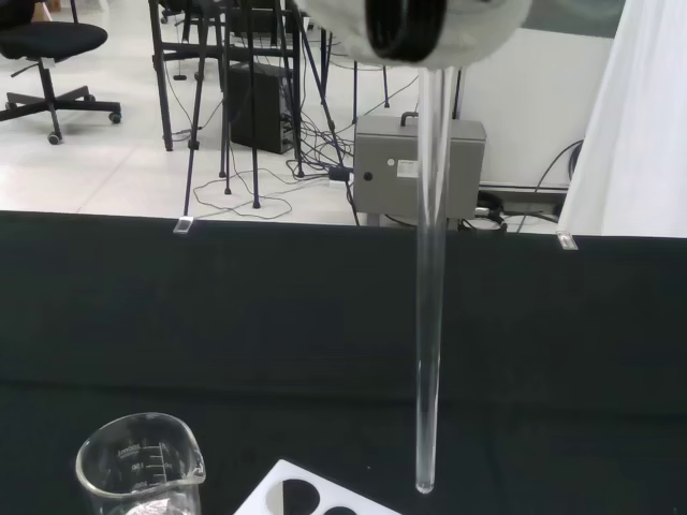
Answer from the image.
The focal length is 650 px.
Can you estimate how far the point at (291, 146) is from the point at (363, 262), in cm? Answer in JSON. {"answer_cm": 242.4}
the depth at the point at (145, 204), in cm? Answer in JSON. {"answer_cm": 254.0}
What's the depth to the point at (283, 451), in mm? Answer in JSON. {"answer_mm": 525}
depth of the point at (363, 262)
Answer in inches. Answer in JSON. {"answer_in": 31.2}
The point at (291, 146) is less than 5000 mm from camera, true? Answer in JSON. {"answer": true}
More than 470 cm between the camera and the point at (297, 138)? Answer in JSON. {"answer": false}
